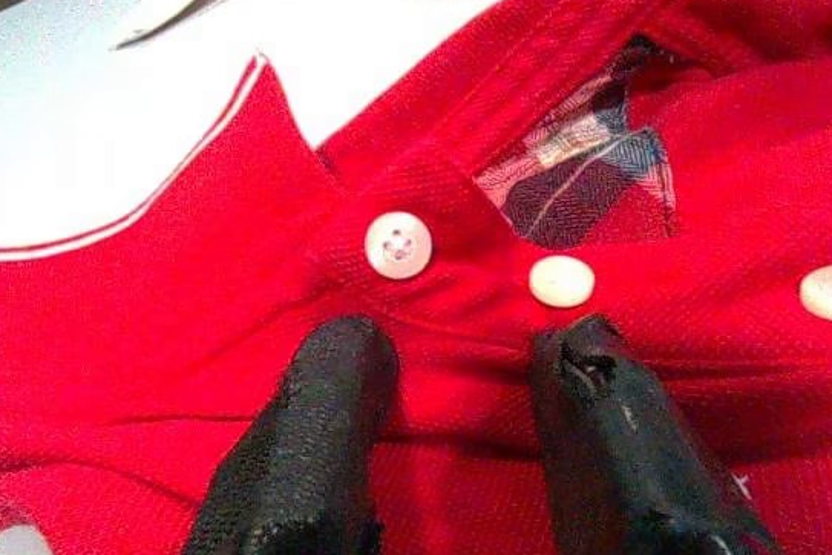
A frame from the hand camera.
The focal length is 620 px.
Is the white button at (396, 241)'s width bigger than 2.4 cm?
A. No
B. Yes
A
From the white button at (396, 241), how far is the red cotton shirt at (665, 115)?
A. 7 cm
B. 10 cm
A
